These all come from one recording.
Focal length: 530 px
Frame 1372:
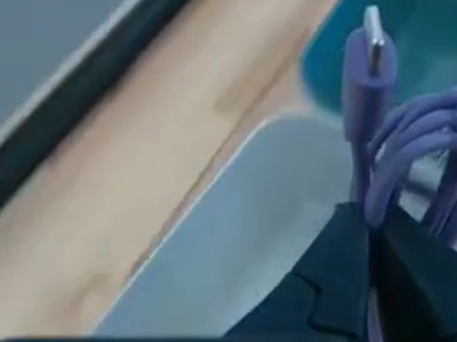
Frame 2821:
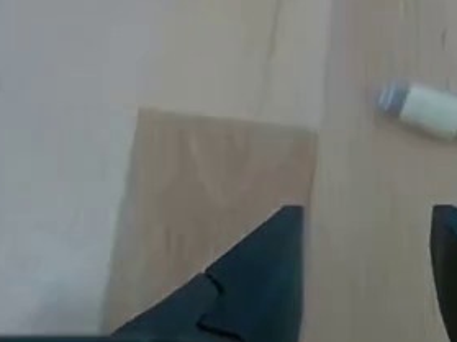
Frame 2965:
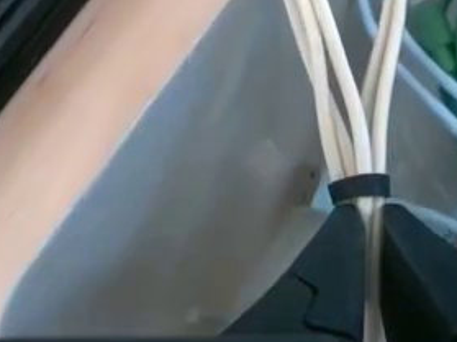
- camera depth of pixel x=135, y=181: 5.8 inches
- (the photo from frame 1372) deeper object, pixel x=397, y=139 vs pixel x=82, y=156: pixel x=82, y=156
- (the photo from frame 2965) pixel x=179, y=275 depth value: 6.9 inches
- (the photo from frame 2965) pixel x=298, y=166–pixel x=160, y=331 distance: 2.7 inches
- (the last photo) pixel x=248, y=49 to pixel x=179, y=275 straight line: 2.9 inches
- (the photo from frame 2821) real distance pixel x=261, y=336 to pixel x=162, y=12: 4.1 inches
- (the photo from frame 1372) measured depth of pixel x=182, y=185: 13.3 inches
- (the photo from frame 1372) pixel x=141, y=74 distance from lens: 15.4 inches
